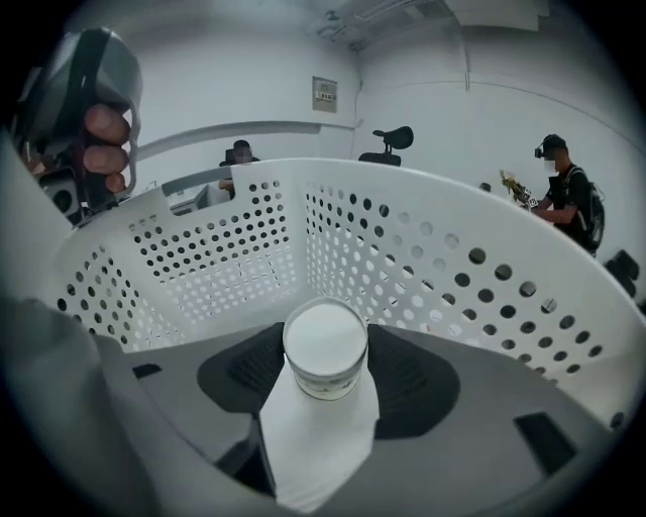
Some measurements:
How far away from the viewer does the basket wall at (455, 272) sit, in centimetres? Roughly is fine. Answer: About 7 cm
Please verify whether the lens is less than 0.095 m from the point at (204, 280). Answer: Nope
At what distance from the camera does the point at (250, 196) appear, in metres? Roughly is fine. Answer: About 0.17 m
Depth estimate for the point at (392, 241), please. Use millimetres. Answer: About 106 mm
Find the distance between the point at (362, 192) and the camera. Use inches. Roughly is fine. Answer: About 4 in
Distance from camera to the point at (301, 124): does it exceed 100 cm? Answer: Yep
